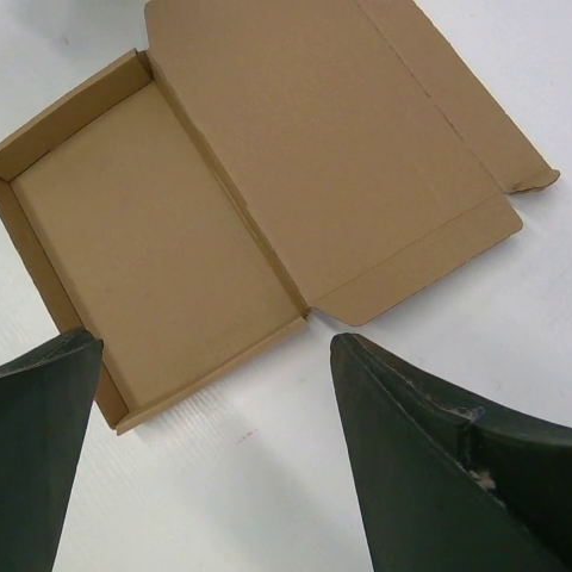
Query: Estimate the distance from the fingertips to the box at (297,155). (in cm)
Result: ~16.4 centimeters
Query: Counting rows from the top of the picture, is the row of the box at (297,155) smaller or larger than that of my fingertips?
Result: smaller
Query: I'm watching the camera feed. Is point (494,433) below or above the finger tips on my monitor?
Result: below
